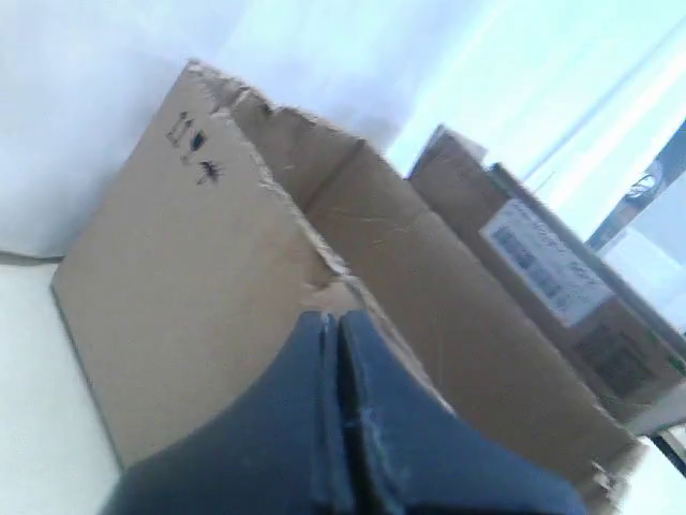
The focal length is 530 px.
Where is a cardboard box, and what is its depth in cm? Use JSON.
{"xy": [627, 353], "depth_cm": 35.9}
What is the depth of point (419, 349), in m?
0.43
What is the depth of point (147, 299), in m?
0.30
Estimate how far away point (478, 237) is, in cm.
41.8
